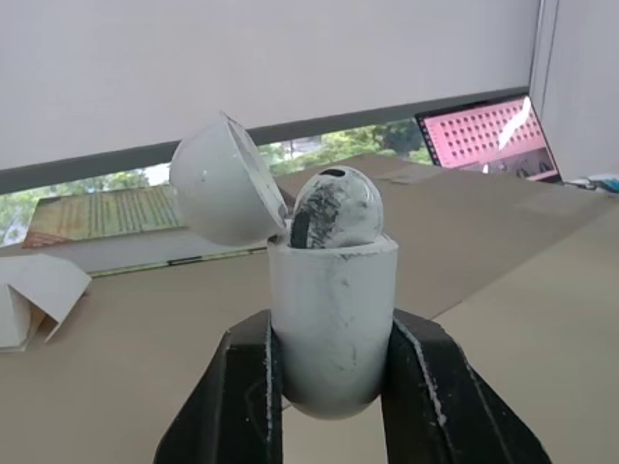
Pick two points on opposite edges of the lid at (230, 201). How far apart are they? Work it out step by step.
Real span ~ 1.9 cm
Endpoints: (196, 133), (251, 243)
Apparent span = sqrt((251 - 196)**2 + (243 - 133)**2) = 123 px
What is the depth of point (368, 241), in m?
0.079
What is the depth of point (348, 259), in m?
0.073
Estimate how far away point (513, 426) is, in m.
0.065
